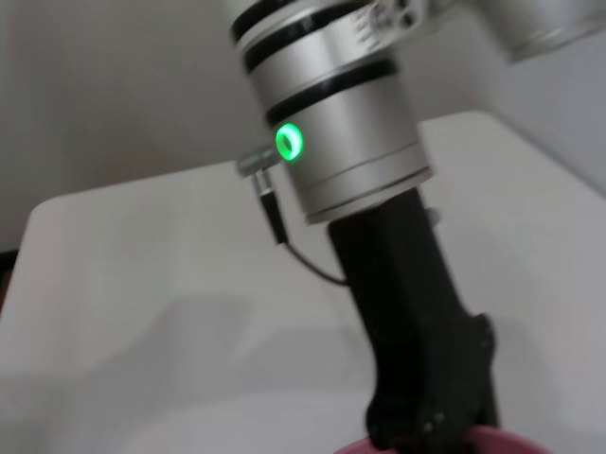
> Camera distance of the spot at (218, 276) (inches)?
21.5 inches
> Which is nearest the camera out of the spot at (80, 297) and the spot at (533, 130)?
the spot at (80, 297)
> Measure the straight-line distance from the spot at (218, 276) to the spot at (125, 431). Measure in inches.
6.6 inches
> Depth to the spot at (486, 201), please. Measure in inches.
22.8 inches
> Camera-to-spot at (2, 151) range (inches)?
39.2 inches
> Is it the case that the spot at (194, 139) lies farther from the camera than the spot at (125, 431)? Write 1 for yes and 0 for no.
1
